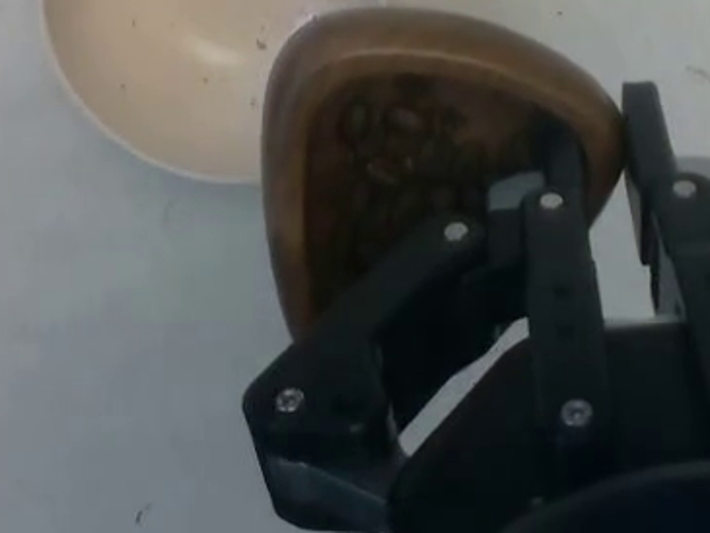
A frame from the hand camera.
Q: How far from the camera would you say the spot at (4, 426) is?
A: Somewhere near 59.3 centimetres.
Q: Please compare the spot at (195, 146) and the spot at (41, 257) and say which is nearer to the camera.
A: Going with the spot at (195, 146).
Q: Can you tell if the spot at (598, 257) is more than 30 centimetres away from the camera?
A: Yes.
Q: What depth would a depth sensor at the camera report for the spot at (609, 286)?
A: Its depth is about 51.4 centimetres.
